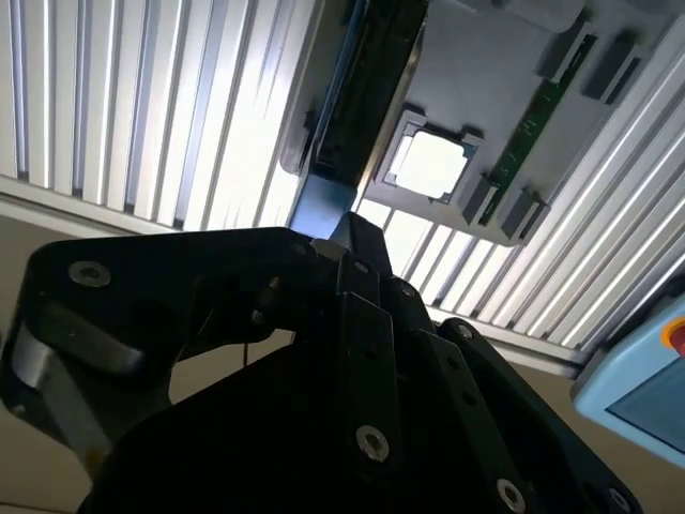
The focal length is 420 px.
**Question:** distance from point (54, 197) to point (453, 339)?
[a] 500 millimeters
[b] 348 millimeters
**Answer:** b

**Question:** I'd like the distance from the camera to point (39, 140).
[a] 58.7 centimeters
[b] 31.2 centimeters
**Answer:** b

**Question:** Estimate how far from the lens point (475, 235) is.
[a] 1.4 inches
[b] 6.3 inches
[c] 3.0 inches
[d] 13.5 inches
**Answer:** d

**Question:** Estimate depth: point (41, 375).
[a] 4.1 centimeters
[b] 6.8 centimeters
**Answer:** b

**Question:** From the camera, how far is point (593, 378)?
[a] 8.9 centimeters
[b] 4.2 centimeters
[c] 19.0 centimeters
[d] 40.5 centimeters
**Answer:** d

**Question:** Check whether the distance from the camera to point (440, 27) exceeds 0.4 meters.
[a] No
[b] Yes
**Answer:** a

